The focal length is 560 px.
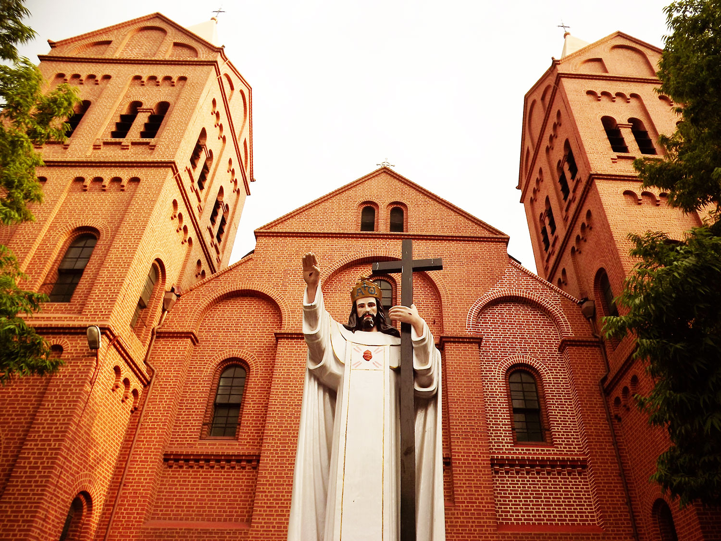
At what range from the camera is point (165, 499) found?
11.4m

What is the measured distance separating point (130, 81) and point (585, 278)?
15827 millimetres

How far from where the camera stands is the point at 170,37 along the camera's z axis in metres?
21.4

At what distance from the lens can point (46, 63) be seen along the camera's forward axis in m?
19.4

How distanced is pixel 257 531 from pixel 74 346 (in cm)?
504

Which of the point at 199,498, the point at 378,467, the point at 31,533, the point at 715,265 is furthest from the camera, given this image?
the point at 199,498

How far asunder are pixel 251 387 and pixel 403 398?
8.22 meters

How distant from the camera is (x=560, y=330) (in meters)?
14.1

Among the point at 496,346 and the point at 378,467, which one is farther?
the point at 496,346

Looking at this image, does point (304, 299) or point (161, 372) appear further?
point (161, 372)

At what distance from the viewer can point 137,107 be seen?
18.1 m

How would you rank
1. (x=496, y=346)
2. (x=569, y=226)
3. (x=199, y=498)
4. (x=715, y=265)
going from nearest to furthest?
(x=715, y=265), (x=199, y=498), (x=496, y=346), (x=569, y=226)

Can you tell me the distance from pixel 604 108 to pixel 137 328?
52.5ft

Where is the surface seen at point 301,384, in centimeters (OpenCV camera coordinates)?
(-134, 258, 1273)

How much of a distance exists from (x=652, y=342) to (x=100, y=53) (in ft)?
67.3

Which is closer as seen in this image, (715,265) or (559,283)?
(715,265)

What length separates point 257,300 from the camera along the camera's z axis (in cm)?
1466

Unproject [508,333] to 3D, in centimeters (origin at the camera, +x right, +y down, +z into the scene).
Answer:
(367, 158, 1398)

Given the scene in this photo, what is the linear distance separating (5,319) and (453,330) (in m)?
9.30

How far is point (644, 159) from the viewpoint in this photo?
11.1 m

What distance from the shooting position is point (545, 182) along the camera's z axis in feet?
69.7

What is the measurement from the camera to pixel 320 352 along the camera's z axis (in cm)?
591

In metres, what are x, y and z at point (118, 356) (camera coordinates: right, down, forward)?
(-5.05, 1.80, 11.75)
